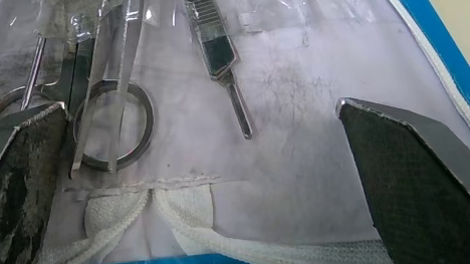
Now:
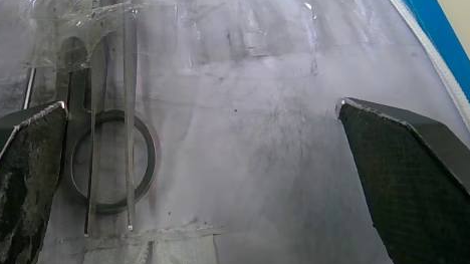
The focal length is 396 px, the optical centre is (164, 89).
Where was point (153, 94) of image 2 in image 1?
[153, 65]
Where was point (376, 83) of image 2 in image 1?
[361, 57]
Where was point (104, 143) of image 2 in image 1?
[109, 104]
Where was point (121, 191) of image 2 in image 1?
[123, 146]
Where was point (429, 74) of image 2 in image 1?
[410, 48]
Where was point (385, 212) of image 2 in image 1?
on the gripper
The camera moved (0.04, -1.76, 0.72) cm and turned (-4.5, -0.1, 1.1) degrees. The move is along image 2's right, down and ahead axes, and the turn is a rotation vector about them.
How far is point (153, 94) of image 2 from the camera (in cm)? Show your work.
In image 1: (153, 65)
Lens distortion: small
With the camera's turn undone = (153, 65) rotated by (4.5, 0.1, -1.1) degrees = (153, 34)
Disparity in y = 34 - 94 = -60 px
Pixels from centre = 34 - 89 = -55 px
Depth = (focal length × move down - pixels from centre × move ahead) / disparity = (396 × (-1.76) - (-55) × 0.72) / (-60) = (-696.96 - (-39.6)) / (-60) = -657.36 / (-60) = 11.0 cm
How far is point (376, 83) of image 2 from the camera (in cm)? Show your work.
In image 1: (361, 57)
Lens distortion: small
With the camera's turn undone = (361, 57) rotated by (4.5, 0.1, -1.1) degrees = (363, 22)
Disparity in y = 22 - 83 = -61 px
Pixels from centre = 22 - 89 = -67 px
Depth = (focal length × move down - pixels from centre × move ahead) / disparity = (396 × (-1.76) - (-67) × 0.72) / (-61) = (-696.96 - (-48.24)) / (-61) = -648.72 / (-61) = 10.6 cm
